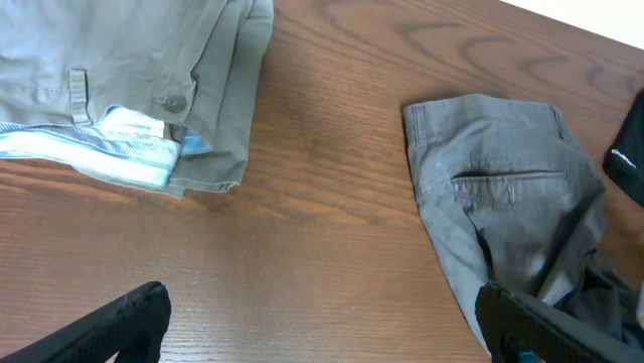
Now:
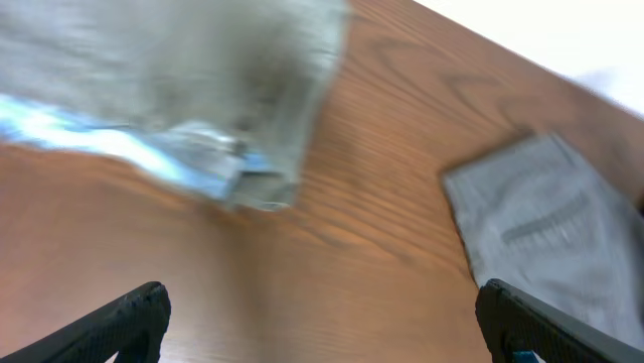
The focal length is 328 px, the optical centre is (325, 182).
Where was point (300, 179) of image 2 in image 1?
[250, 155]
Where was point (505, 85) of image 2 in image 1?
[465, 26]
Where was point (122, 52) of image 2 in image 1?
[29, 47]
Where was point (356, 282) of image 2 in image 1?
[325, 251]
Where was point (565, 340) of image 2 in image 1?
on the gripper
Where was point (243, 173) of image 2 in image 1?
[186, 158]
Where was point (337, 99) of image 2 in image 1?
[282, 66]
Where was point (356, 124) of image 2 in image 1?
[306, 90]
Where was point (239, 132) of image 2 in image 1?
[171, 114]
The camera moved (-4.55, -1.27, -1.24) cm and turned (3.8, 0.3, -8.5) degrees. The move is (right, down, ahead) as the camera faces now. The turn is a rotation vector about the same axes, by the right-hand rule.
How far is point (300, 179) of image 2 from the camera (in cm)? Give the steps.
In image 1: (250, 155)
Lens distortion: small
Corrected for the turn = (250, 155) rotated by (-3.8, -0.3, 8.5) degrees = (252, 166)
Shift in x = 252 - 300 = -48 px
Pixels from centre = 252 - 325 = -73 px
Depth = (focal length * move right - pixels from centre * move ahead) / shift = (328 * (-4.55) - (-73) * (-1.24)) / (-48) = (-1492.4 - 90.52) / (-48) = -1582.92 / (-48) = 33.0 cm
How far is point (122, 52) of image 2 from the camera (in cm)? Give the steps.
In image 1: (29, 47)
Lens distortion: small
Corrected for the turn = (29, 47) rotated by (-3.8, -0.3, 8.5) degrees = (56, 30)
Shift in x = 56 - 122 = -66 px
Pixels from centre = 56 - 325 = -269 px
Depth = (focal length * move right - pixels from centre * move ahead) / shift = (328 * (-4.55) - (-269) * (-1.24)) / (-66) = (-1492.4 - 333.56) / (-66) = -1825.96 / (-66) = 27.7 cm
